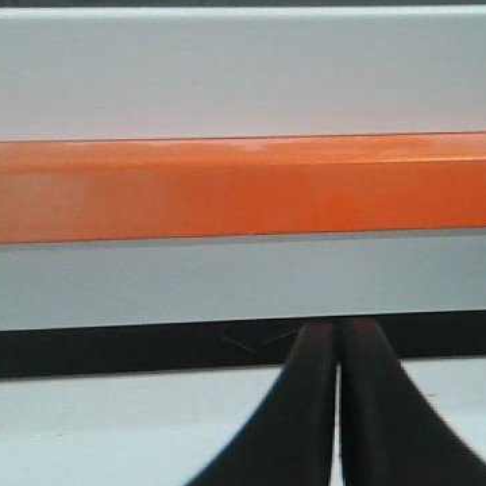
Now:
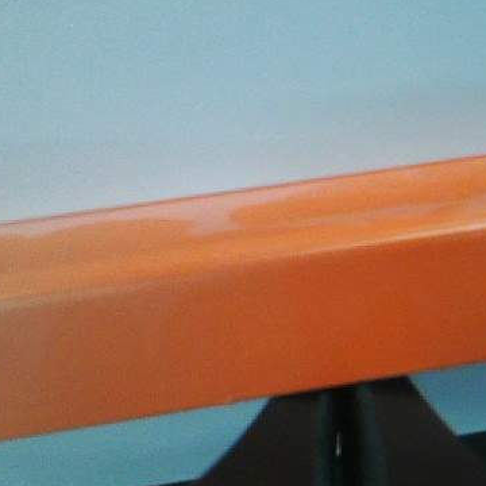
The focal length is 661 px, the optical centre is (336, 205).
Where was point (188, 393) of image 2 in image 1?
[235, 224]
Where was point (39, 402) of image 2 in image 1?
[158, 220]
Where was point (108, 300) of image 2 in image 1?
[202, 169]
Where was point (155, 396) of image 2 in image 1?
[218, 224]
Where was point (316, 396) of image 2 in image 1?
on the gripper
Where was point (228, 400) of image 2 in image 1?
[255, 230]
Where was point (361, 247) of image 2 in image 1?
[332, 158]
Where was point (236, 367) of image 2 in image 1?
[262, 213]
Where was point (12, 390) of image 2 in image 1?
[146, 211]
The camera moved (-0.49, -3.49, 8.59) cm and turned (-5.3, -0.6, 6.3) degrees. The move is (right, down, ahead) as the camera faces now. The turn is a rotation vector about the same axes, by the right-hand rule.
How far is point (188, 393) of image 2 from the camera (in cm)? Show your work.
Same point in image 1: (235, 224)
Lens distortion: small
Without the rotation = (235, 224) rotated by (5.3, 0.6, -6.3) degrees = (241, 174)
Parallax in y = 174 − 393 = -219 px
Pixels from centre = 174 − 205 = -31 px
Depth = (focal length × move down − pixels from centre × move ahead) ÷ parallax = (661 × (-3.49) − (-31) × 8.59) ÷ (-219) = (-2306.89 − (-266.29)) ÷ (-219) = -2040.6 ÷ (-219) = 9.3 cm
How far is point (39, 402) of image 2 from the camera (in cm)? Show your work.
Same point in image 1: (158, 220)
Lens distortion: small
Without the rotation = (158, 220) rotated by (5.3, 0.6, -6.3) degrees = (165, 178)
Parallax in y = 178 − 402 = -224 px
Pixels from centre = 178 − 205 = -27 px
Depth = (focal length × move down − pixels from centre × move ahead) ÷ parallax = (661 × (-3.49) − (-27) × 8.59) ÷ (-224) = (-2306.89 − (-231.93)) ÷ (-224) = -2074.96 ÷ (-224) = 9.3 cm
